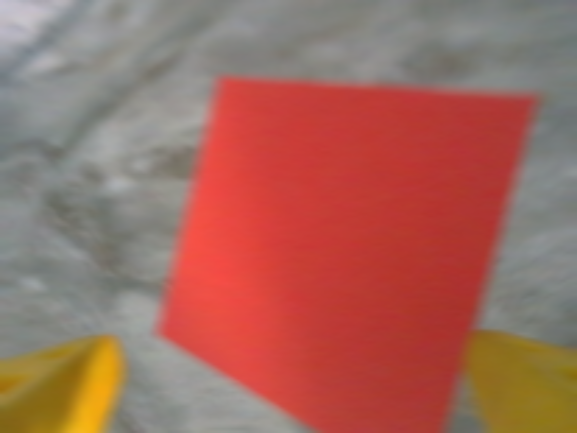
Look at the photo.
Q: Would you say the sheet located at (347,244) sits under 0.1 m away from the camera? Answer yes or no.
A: no
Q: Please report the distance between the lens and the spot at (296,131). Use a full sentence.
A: Seen from the camera, the spot at (296,131) lies at a depth of 0.221 m.
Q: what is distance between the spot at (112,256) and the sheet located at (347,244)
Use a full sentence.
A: The distance of the spot at (112,256) from the sheet located at (347,244) is about 0.209 m.
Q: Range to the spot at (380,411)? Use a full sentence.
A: The image puts the spot at (380,411) at a depth of 0.181 m.
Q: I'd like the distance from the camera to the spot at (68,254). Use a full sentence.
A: The estimated depth of the spot at (68,254) from the camera is 0.329 m.
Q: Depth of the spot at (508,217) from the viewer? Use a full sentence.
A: Measured from the camera, the spot at (508,217) is 0.162 m away.
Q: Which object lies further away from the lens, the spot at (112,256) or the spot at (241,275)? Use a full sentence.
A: Of the spot at (112,256) and the spot at (241,275), the one with the larger depth is the spot at (112,256).
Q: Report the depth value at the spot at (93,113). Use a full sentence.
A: The camera is separated from the spot at (93,113) by 0.331 m.
